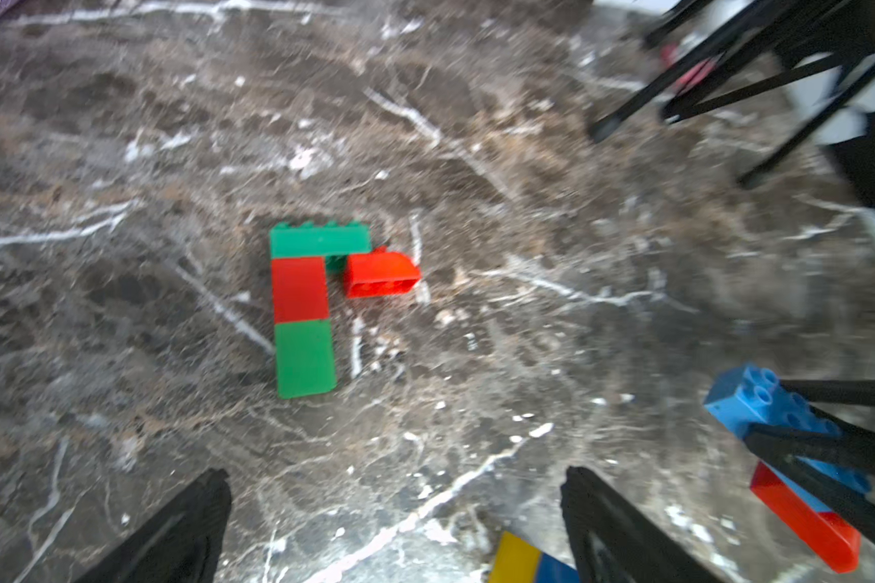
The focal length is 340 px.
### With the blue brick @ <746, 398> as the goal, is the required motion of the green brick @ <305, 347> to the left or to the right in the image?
Right

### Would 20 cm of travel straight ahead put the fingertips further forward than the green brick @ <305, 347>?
Yes

